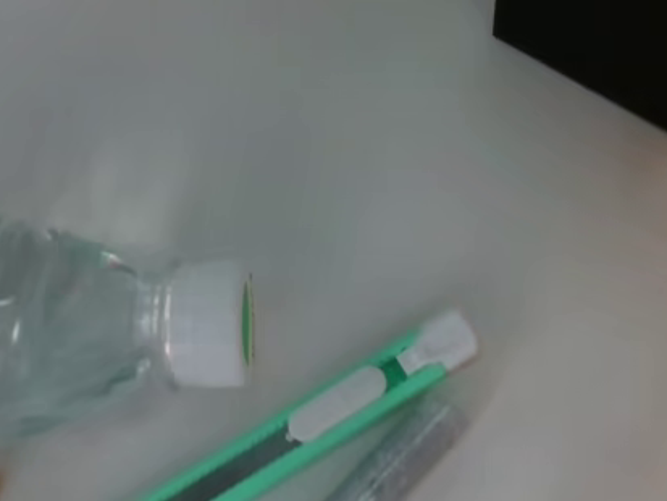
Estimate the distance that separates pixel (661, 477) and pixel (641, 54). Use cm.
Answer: 11.5 centimeters
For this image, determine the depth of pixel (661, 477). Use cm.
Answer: 26.0 centimeters
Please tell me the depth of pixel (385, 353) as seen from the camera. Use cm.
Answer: 27.2 centimeters
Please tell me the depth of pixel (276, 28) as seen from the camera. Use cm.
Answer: 32.5 centimeters
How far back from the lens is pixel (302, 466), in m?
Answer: 0.265 meters
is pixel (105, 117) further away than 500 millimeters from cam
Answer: no
